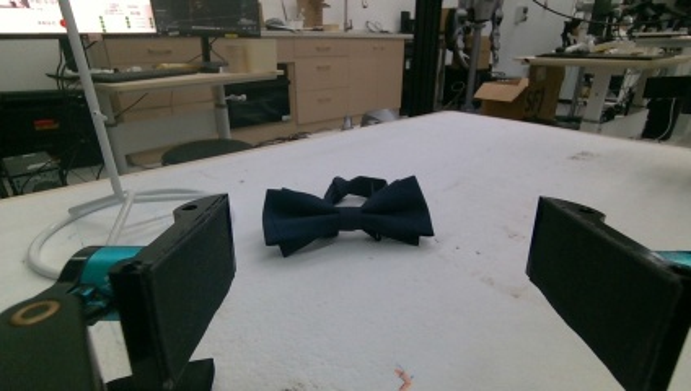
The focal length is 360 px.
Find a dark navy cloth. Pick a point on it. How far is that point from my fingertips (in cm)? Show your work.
Where the fingertips would meet: at (375, 218), depth ≈ 11.4 cm
Dark navy cloth: at (303, 217), depth ≈ 24.8 cm
Ahead = object depth - fingertip depth = 24.8 - 11.4 = 13.4 cm
Right of the fingertips ≈ -3.9 cm
Down from the fingertips ≈ 0.8 cm
Distance = sqrt(ahead^2 + right^2 + down^2) = sqrt(13.4^2 + (-3.9)^2 + 0.8^2) = 14.0 cm
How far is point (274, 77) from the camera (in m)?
1.678
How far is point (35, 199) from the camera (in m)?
0.325
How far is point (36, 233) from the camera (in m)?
0.267
